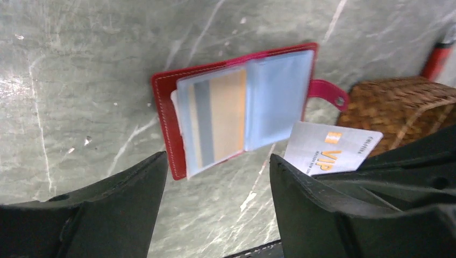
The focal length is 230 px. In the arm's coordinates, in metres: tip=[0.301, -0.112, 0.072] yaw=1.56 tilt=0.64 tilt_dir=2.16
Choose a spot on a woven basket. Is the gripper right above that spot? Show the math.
Woven basket: at (403, 107)
Going straight down, the gripper lands at: (188, 125)
Error right in the picture ≈ 0.228 m
Error up in the picture ≈ -0.015 m (measured in the arm's xy plane; from this camera angle, the point appears above the landing spot)
Picture right, in the arm's axes = (cos(yaw), sin(yaw)) = (cos(1.56), sin(1.56)) = (0.011, 1.000)
Picture up, in the arm's axes = (-sin(yaw), cos(yaw)) = (-1.000, 0.011)
Move = error right × picture right + error up × picture up = 0.228 × (0.011, 1.000) + (-0.015) × (-1.000, 0.011) = (0.018, 0.228) m
Goal = tip + move = (0.301, -0.112) + (0.018, 0.228) = (0.319, 0.116) m
Length of the move = √(0.018² + 0.228²) = 0.229 m
Lined up (within 0.02 m)? 0.229 ≥ 0.02, so no
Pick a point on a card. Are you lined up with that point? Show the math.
Card: at (328, 149)
Going straight down, the gripper lands at: (188, 125)
Error right in the picture ≈ 0.075 m
Error up in the picture ≈ -0.004 m
Picture right, in the arm's axes = (cos(yaw), sin(yaw)) = (cos(1.56), sin(1.56)) = (0.011, 1.000)
Picture up, in the arm's axes = (-sin(yaw), cos(yaw)) = (-1.000, 0.011)
Move = error right × picture right + error up × picture up = 0.075 × (0.011, 1.000) + (-0.004) × (-1.000, 0.011) = (0.005, 0.075) m
Goal = tip + move = (0.301, -0.112) + (0.005, 0.075) = (0.306, -0.037) m
Length of the move = √(0.005² + 0.075²) = 0.075 m
Lined up (within 0.02 m)? 0.075 ≥ 0.02, so no
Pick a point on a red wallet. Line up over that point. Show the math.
Red wallet: at (279, 60)
Going straight down, the gripper lands at: (188, 125)
Error right in the picture ≈ 0.086 m
Error up in the picture ≈ 0.042 m
Picture right, in the arm's axes = (cos(yaw), sin(yaw)) = (cos(1.56), sin(1.56)) = (0.011, 1.000)
Picture up, in the arm's axes = (-sin(yaw), cos(yaw)) = (-1.000, 0.011)
Move = error right × picture right + error up × picture up = 0.086 × (0.011, 1.000) + 0.042 × (-1.000, 0.011) = (-0.041, 0.086) m
Goal = tip + move = (0.301, -0.112) + (-0.041, 0.086) = (0.260, -0.026) m
Length of the move = √((-0.041)² + 0.086²) = 0.095 m
Lined up already (within 0.02 m)? 0.095 ≥ 0.02, so no
